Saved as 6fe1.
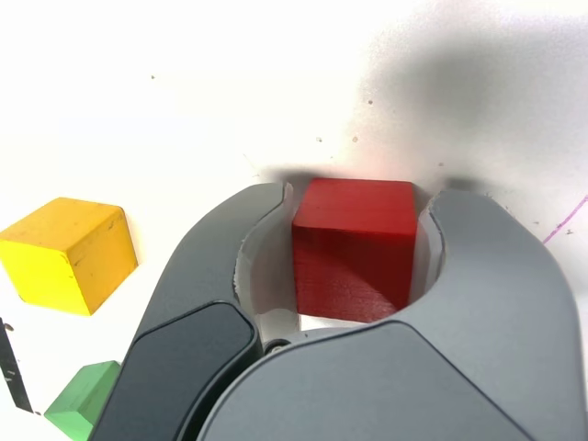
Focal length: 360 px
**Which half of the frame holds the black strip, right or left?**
Left.

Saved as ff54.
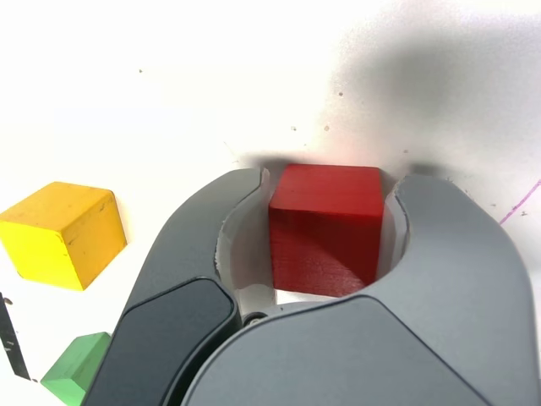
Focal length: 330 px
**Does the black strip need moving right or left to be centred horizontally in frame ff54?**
Right.

